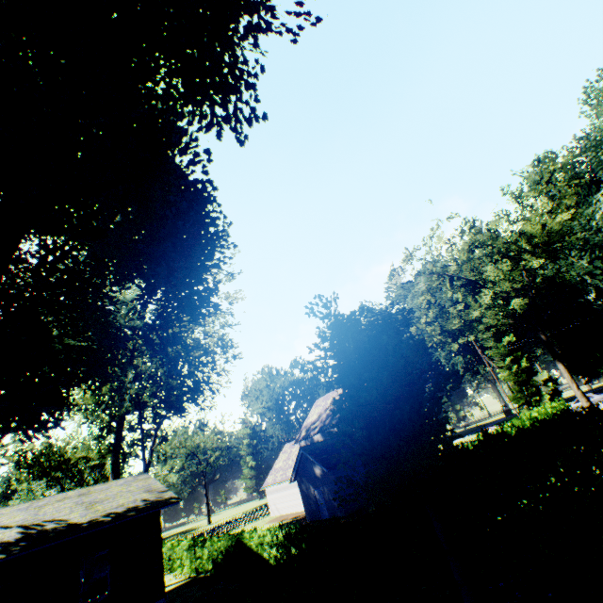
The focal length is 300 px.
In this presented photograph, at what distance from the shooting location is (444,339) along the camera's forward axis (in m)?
63.7

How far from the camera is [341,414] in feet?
28.6

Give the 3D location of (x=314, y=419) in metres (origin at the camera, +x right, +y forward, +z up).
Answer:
(1.55, 36.66, -14.38)

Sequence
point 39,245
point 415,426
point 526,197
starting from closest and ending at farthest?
point 415,426
point 39,245
point 526,197

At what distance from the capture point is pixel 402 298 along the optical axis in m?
74.8

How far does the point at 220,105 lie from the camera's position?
11.5m

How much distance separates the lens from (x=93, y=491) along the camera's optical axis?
16469 millimetres

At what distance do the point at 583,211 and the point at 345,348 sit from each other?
52.2 meters

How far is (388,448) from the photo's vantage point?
25.4 ft

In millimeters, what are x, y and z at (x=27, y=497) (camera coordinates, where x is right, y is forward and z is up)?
(-55518, 61156, -39847)

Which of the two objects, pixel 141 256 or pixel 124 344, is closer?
pixel 141 256

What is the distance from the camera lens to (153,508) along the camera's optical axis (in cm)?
1348

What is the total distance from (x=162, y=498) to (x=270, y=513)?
101ft

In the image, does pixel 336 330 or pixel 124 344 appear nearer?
pixel 336 330

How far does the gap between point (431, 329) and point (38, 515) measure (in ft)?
203

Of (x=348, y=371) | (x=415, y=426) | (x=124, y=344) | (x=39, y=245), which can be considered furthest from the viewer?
(x=124, y=344)

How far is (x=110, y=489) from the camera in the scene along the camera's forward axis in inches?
651

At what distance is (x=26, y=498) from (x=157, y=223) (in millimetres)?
75528

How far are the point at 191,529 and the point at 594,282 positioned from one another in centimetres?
8513

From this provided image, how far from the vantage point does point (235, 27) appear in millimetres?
6797

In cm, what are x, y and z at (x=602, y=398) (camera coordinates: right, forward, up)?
(3504, 3509, -1124)

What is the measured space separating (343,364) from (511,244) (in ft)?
78.8
